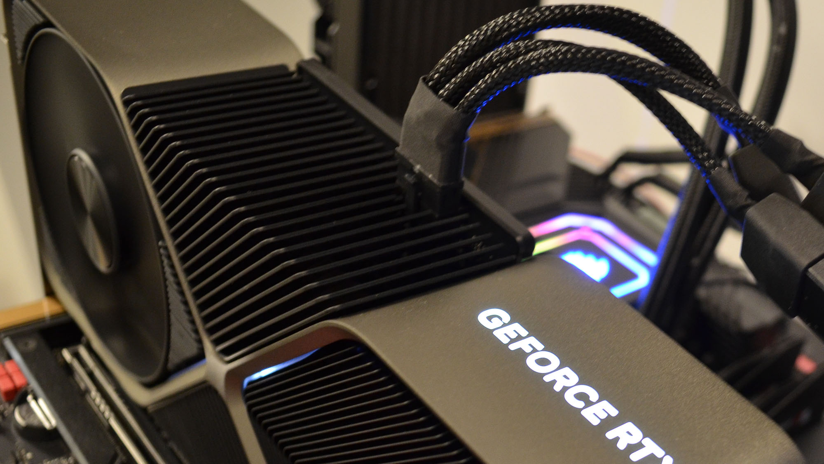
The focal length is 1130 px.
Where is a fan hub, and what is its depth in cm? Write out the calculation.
Location: (92, 211)
Opposite edges: (76, 149), (108, 272)
Apparent span = sqrt((108 - 76)^2 + (272 - 149)^2) = 127 px
Physical span ≈ 4.0 cm
Distance from the camera = focal length * physical span / apparent span = 1130 * 4.0 / 127 = 35.6 cm
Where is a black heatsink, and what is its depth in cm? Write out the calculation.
Location: (291, 206)
Opposite edges: (126, 110), (511, 262)
Apparent span = sqrt((511 - 126)^2 + (262 - 110)^2) = 414 px
Physical span ≈ 11.2 cm
Distance from the camera = focal length * physical span / apparent span = 1130 * 11.2 / 414 = 30.6 cm
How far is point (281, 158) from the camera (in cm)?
31.8
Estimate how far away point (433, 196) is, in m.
0.304
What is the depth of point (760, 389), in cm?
41.8
